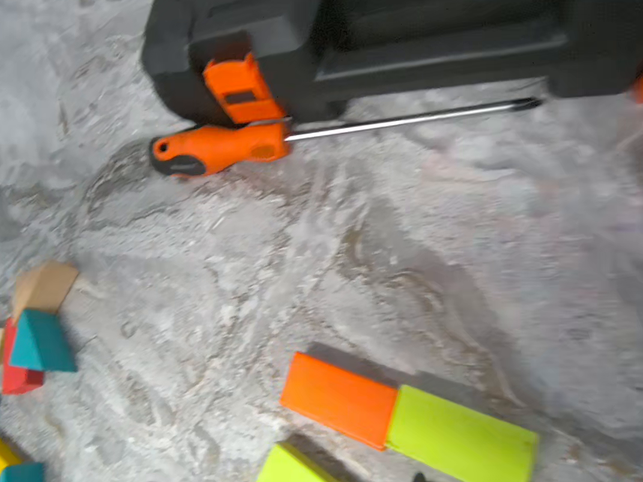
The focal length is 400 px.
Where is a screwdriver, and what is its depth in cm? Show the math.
Location: (199, 152)
Endpoints: (150, 159), (522, 97)
Apparent span = sqrt((522 - 150)**2 + (159 - 97)**2) = 377 px
Actual span ~ 24.5 cm
Depth = focal length * actual span / apparent span = 400 * 24.5 / 377 = 26.0 cm
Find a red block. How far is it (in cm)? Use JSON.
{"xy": [18, 379], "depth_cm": 31.5}
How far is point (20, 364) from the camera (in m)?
0.299
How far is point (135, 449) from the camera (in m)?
0.272
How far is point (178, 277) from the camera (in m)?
0.297
